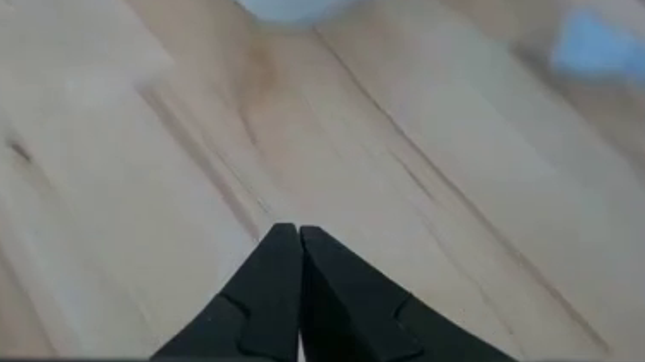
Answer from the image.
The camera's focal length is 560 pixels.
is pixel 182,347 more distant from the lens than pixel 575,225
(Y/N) N
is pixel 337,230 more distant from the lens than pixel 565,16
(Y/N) N
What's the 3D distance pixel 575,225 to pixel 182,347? The distance is about 18.3 centimetres.
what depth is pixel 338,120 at 22.2 centimetres or so.
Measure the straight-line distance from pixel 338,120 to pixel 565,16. They're about 11.1 centimetres apart.
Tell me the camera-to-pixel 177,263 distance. The depth is 19.5 centimetres.
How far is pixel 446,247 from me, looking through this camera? Looks like 20.5 centimetres.
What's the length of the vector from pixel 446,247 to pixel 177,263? ~9.5 centimetres
